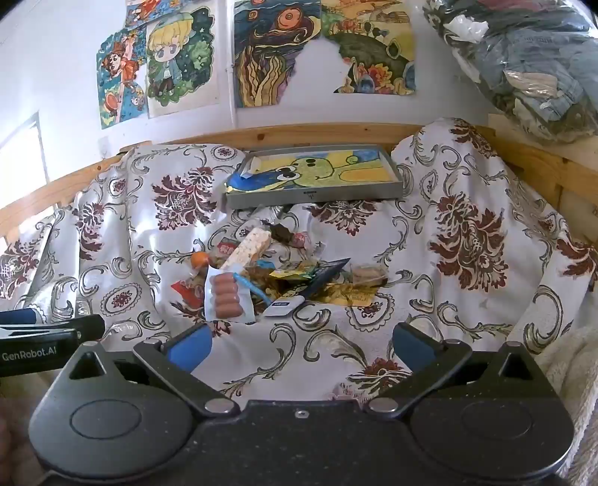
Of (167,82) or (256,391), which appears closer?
(256,391)

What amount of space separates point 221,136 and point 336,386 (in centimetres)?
70.5

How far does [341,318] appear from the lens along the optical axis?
1.014 ft

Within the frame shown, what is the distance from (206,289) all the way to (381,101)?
68.8cm

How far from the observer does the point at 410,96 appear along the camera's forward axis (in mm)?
668

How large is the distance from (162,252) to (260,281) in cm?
21.8

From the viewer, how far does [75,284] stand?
314mm

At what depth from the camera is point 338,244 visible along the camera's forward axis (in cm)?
47.4

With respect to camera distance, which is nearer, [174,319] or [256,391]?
[256,391]

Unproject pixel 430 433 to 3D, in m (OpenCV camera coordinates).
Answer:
(0.026, 0.035, 0.044)

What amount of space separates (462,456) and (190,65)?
0.968 metres

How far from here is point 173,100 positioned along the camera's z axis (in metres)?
0.720

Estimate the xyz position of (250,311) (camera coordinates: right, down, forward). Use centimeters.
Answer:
(-6.6, 6.8, 34.9)

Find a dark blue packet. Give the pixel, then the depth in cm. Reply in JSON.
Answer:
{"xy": [321, 277], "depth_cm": 38.4}

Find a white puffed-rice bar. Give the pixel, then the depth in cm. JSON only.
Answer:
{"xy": [251, 243], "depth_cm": 42.9}

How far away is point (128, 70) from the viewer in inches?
26.13

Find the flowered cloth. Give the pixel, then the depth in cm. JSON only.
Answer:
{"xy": [467, 224], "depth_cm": 36.1}

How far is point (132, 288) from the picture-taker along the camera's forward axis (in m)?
0.394

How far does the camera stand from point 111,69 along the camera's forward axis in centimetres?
65.6

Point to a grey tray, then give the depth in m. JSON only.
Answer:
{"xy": [318, 193], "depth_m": 0.520}

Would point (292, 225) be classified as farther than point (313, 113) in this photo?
No
